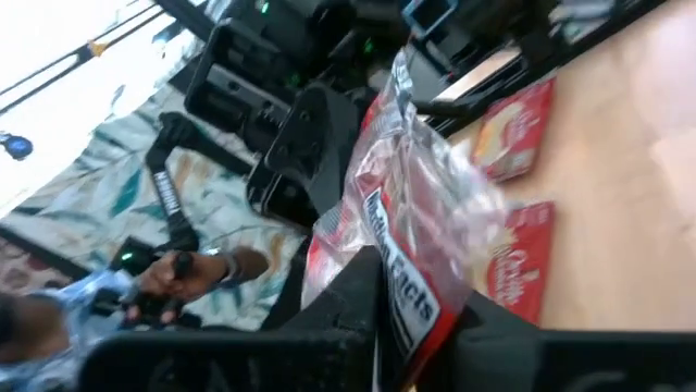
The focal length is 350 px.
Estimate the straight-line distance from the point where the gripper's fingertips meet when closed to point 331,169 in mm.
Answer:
83

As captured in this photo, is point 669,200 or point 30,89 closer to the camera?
point 669,200

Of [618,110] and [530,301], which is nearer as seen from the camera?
[530,301]

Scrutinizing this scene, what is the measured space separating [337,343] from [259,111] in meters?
0.190

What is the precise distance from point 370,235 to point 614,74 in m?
0.452

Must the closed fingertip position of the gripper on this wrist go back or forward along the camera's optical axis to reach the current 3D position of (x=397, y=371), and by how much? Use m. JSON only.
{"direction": "back", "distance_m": 0.030}

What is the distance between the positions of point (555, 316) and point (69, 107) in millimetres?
3174

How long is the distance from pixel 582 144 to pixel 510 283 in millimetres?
181

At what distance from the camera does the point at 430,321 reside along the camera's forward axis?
0.227ft

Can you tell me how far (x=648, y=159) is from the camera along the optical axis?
306mm

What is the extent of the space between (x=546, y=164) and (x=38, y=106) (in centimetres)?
316.8

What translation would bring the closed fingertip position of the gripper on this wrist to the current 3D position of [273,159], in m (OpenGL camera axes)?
(-0.053, 0.040, -0.089)

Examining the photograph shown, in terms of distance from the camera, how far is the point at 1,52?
236.1 centimetres

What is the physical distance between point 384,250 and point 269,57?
145mm

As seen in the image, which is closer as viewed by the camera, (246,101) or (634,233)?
(246,101)

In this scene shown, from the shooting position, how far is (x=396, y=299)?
0.083 metres

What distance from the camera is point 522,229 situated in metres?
0.350

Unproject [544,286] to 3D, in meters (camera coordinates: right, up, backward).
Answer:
(0.165, -0.075, -0.295)

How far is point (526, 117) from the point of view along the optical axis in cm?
46.4

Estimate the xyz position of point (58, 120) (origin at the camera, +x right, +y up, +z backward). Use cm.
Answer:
(-205.2, 54.8, -244.8)

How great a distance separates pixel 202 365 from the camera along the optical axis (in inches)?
1.39

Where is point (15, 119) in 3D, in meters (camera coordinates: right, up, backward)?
(-2.256, 0.533, -2.354)

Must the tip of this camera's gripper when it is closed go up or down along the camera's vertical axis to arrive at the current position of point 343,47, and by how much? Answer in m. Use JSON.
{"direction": "up", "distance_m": 0.120}

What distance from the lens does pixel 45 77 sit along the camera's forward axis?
2.423 m

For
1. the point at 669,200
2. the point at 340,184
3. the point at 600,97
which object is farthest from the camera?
the point at 600,97

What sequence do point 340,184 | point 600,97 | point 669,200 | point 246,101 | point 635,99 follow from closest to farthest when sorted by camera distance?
1. point 340,184
2. point 246,101
3. point 669,200
4. point 635,99
5. point 600,97

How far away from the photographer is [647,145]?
0.314 meters
